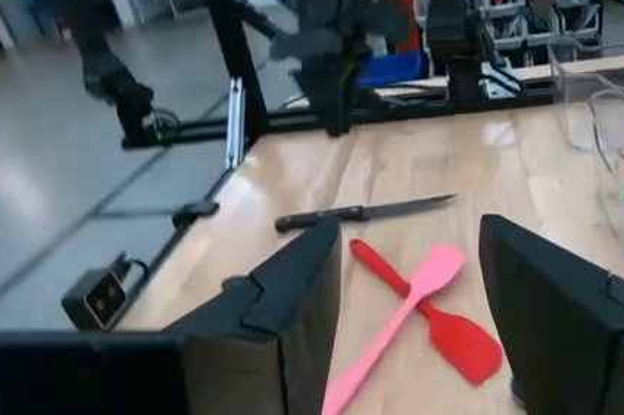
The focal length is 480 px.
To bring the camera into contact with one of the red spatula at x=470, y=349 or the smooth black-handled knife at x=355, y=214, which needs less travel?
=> the red spatula
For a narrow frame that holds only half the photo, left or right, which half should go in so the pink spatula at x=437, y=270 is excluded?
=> left
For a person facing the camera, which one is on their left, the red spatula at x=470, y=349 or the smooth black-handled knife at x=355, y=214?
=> the red spatula
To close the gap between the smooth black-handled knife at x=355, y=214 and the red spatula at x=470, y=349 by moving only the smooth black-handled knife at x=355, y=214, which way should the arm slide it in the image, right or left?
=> right
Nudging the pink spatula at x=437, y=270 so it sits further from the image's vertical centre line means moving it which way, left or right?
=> right
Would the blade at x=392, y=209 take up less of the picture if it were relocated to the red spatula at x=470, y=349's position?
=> no
